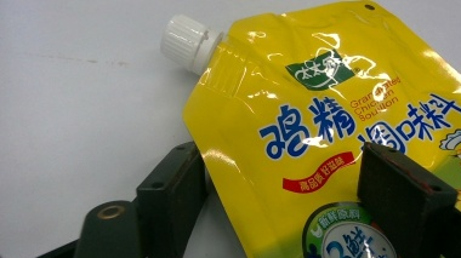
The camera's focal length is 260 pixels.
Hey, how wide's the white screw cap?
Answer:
2 centimeters
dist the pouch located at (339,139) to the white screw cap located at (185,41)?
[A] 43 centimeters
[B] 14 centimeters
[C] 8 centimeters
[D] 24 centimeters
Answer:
[C] 8 centimeters
